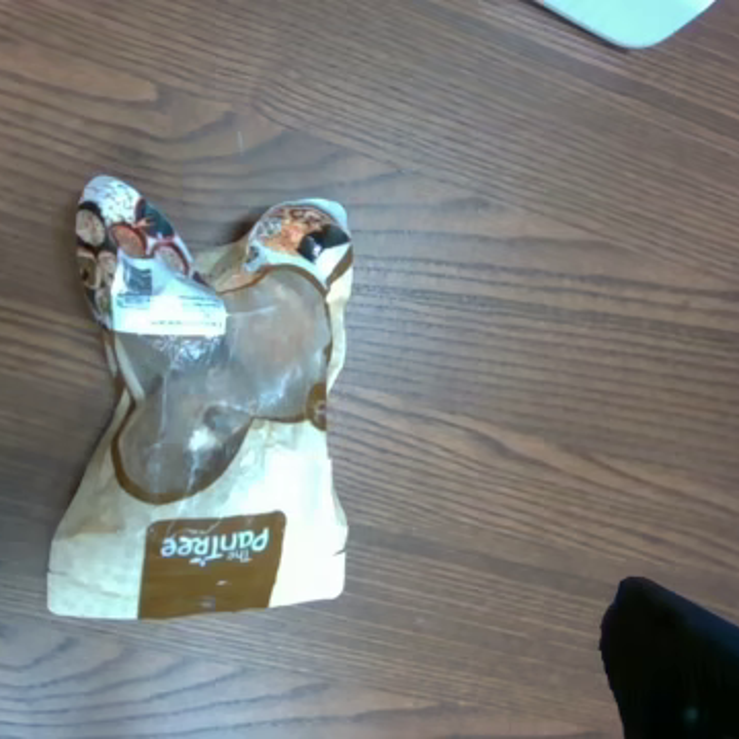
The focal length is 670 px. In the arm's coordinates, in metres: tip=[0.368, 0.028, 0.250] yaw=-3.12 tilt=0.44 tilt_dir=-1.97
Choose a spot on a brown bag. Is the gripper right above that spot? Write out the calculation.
Brown bag: at (210, 440)
Going straight down, the gripper lands at: (191, 418)
Gap right in the picture: about 0.009 m
Gap up in the picture: about -0.010 m
Picture right, in the arm's axes = (cos(yaw), sin(yaw)) = (cos(-3.12), sin(-3.12)) = (-1.000, -0.022)
Picture up, in the arm's axes = (-sin(yaw), cos(yaw)) = (0.022, -1.000)
Move = gap right * picture right + gap up * picture up = 0.009 * (-1.000, -0.022) + (-0.010) * (0.022, -1.000) = (-0.009, 0.010) m
Target = tip + move = (0.368, 0.028) + (-0.009, 0.010) = (0.359, 0.038) m
Length of the move = sqrt((-0.009)^2 + 0.010^2) = 0.013 m
Lined up (within 0.02 m)? 0.013 < 0.02, so yes
